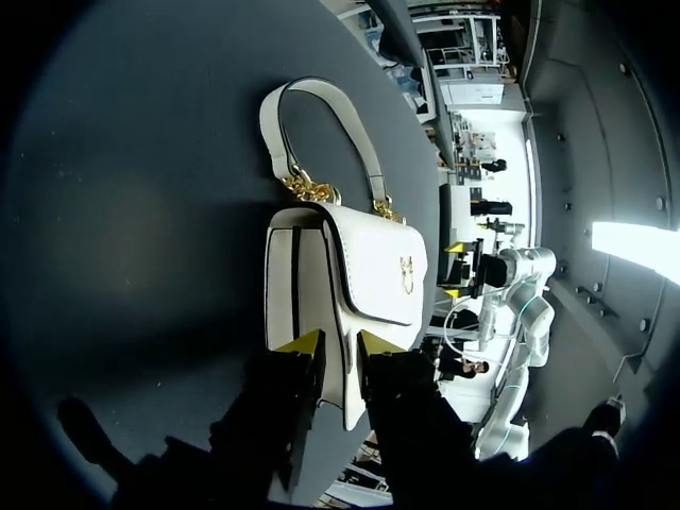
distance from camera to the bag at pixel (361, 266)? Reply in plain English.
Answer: I'd estimate 11.9 cm.
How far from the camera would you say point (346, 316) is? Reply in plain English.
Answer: 11.2 cm or so.
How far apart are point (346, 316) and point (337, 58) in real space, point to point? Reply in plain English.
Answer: Estimated: 25.3 cm.
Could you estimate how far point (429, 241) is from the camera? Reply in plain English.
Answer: It's 63.9 cm away.
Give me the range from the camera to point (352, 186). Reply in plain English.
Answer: Close to 22.0 cm.
